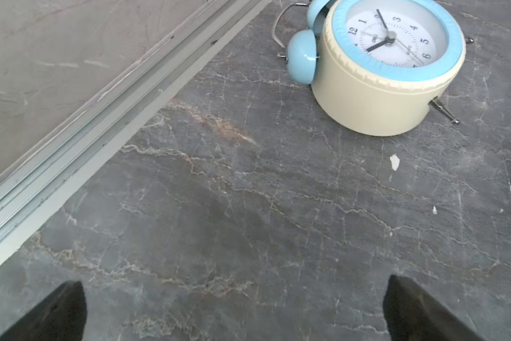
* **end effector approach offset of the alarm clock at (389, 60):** 11.9cm
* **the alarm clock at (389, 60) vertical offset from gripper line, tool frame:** up 3.6cm
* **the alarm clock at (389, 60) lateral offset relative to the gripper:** right 9.1cm
